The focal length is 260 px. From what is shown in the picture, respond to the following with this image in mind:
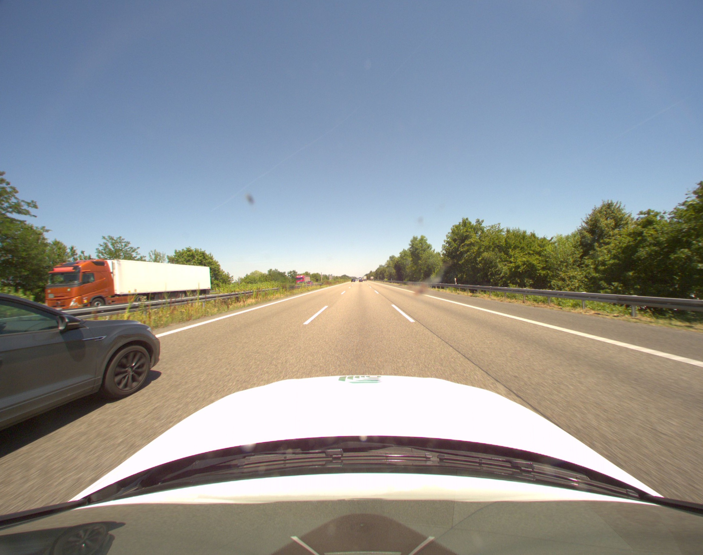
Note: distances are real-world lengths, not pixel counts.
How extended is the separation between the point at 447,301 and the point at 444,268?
88.0 feet

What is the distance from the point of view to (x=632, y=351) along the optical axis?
5.06 m

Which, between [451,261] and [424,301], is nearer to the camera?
[424,301]

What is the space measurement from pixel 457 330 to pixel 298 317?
5981mm

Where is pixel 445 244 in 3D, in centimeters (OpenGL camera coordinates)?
(1212, 417, -3577)

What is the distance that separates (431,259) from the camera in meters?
42.1

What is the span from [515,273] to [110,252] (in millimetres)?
50428

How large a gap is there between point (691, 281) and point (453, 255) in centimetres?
2502

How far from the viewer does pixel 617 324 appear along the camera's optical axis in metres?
7.74

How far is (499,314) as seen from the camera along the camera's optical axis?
33.6ft

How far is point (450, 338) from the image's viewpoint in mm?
6398

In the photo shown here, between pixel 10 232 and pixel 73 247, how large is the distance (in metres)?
19.9

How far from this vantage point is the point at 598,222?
21.5 metres

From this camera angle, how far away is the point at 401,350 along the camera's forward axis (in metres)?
5.44

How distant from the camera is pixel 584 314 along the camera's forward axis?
32.4 feet

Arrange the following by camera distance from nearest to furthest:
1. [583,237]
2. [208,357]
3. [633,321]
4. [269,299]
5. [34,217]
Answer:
[208,357] < [633,321] < [269,299] < [583,237] < [34,217]

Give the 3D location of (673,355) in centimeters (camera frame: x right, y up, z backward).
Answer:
(574, -143, -477)

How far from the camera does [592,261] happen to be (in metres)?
20.1

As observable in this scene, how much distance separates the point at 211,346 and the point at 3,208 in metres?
35.1

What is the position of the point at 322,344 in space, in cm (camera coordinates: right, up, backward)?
(-79, -158, -618)

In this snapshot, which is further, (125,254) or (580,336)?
(125,254)

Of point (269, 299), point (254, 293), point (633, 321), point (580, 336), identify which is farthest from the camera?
point (269, 299)

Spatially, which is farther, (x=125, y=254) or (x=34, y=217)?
(x=125, y=254)
